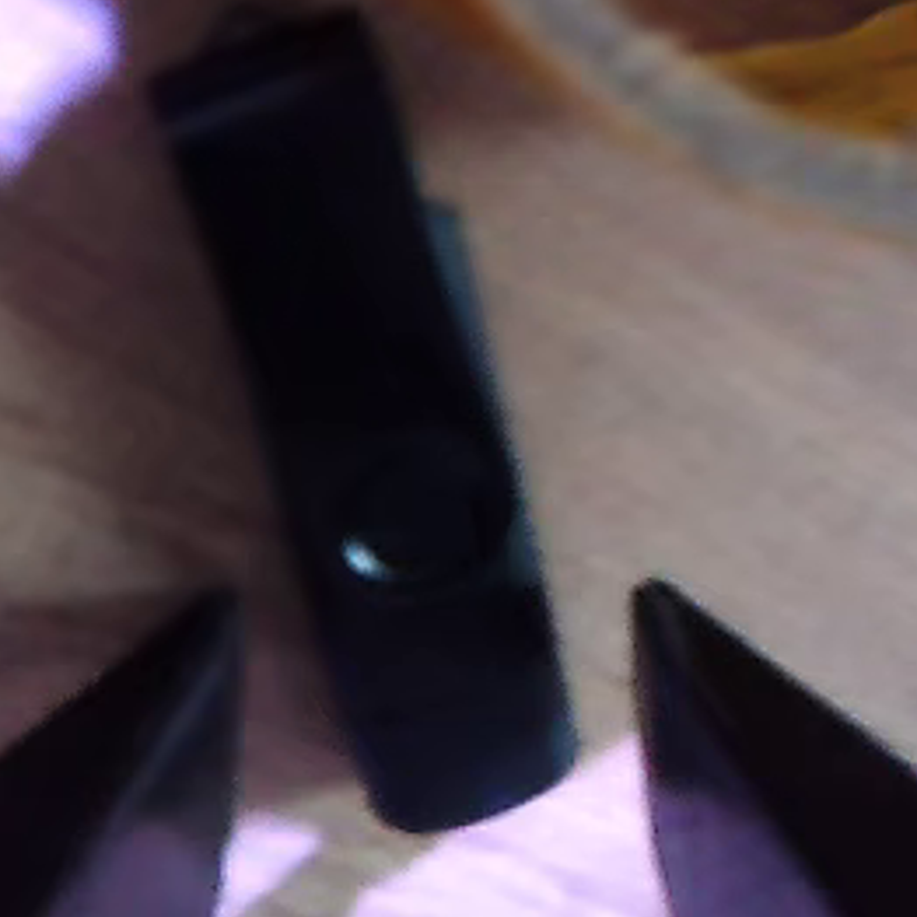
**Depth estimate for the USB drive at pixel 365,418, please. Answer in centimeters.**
It's 12.2 cm away.

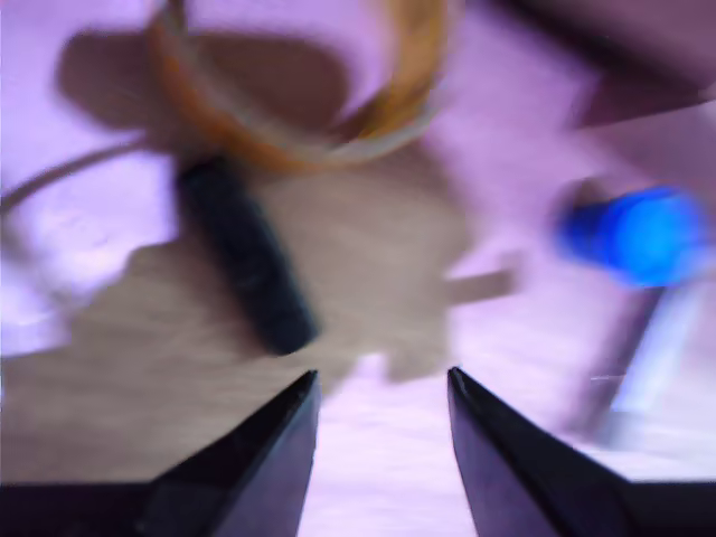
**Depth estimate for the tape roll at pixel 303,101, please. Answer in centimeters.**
It's 18.1 cm away.

